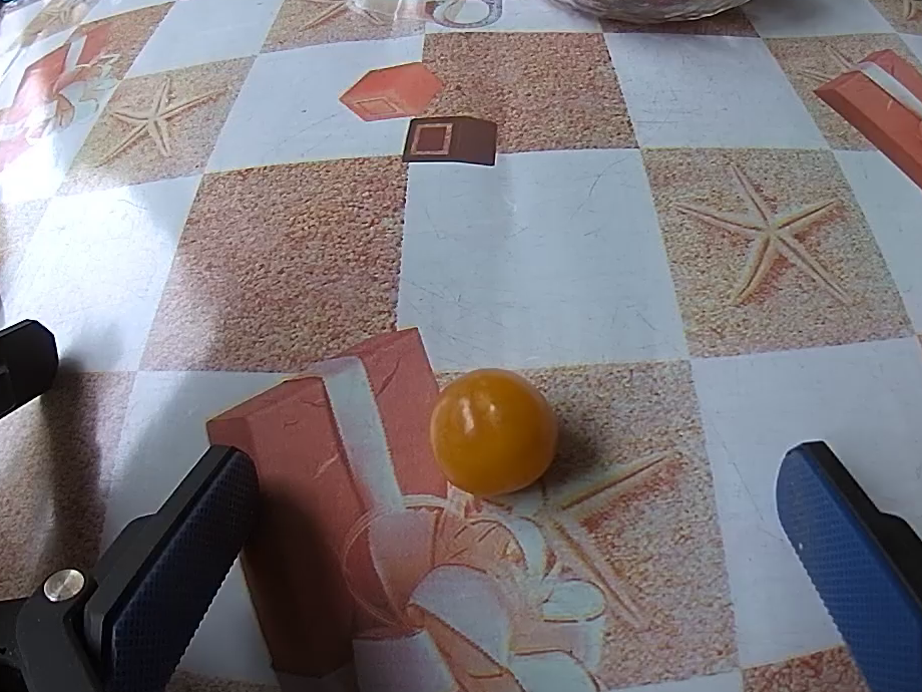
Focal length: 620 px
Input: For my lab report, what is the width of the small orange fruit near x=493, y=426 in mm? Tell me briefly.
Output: The small orange fruit near x=493, y=426: about 22 millimetres.
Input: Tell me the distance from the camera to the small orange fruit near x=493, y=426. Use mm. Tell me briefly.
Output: It's about 100 millimetres away.
